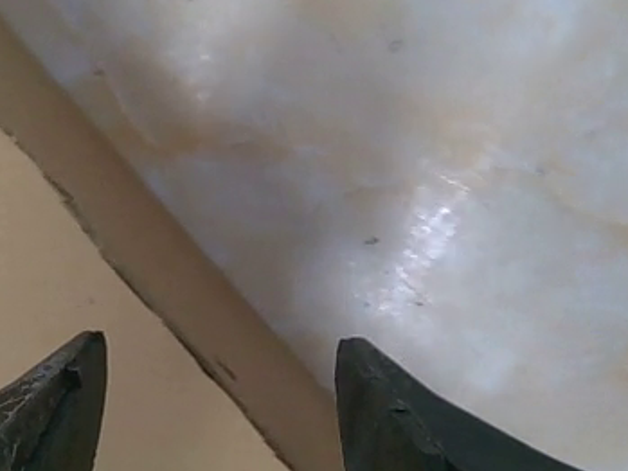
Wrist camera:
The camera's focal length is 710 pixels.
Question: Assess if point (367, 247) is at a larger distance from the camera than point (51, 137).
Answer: Yes.

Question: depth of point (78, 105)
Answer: 18.2 cm.

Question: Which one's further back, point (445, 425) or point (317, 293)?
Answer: Point (317, 293).

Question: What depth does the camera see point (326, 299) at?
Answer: 20.0 cm.

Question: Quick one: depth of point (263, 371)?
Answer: 18.3 cm.

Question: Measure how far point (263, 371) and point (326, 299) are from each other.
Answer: 2.9 cm.

